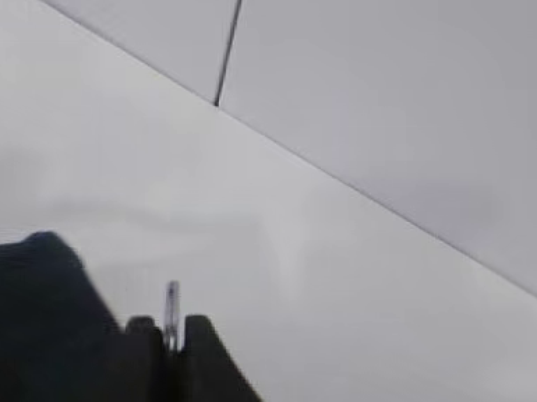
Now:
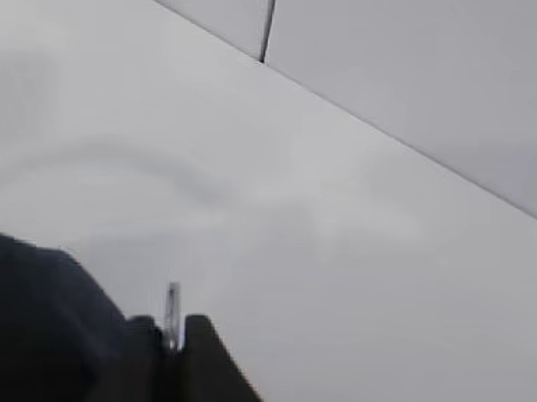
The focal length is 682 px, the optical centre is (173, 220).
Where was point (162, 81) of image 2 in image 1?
[127, 122]
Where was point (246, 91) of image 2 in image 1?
[203, 132]
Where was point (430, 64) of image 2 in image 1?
[363, 114]
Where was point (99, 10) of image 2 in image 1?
[68, 55]
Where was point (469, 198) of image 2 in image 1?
[398, 230]
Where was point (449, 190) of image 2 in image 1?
[381, 222]
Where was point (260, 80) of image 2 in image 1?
[216, 123]
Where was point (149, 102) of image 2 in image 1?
[116, 141]
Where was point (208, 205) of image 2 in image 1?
[171, 236]
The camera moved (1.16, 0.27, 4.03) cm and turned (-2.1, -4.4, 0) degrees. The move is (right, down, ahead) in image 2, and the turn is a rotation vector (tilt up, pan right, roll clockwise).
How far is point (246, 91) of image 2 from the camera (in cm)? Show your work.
Match in image 1: (203, 132)
Lens distortion: small
Corrected for the turn = (203, 132) rotated by (2.1, 4.4, 0) degrees = (256, 106)
Parallax in y = 106 - 91 = 15 px
Pixels from centre = 106 - 220 = -114 px
Depth = (focal length · move down - pixels from centre · move ahead) / parallax = (682 · 0.27 - (-114) · 4.03) / 15 = (184.14 - (-459.42)) / 15 = 643.56 / 15 = 42.9 cm
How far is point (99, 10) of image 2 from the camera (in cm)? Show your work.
Match in image 1: (68, 55)
Lens distortion: small
Corrected for the turn = (68, 55) rotated by (2.1, 4.4, 0) degrees = (120, 30)
Parallax in x = 120 - 99 = 21 px
Pixels from centre = 120 - 173 = -53 px
Depth = (focal length · move right - pixels from centre · move ahead) / parallax = (682 · 1.16 - (-53) · 4.03) / 21 = (791.12 - (-213.59)) / 21 = 1004.71 / 21 = 47.8 cm
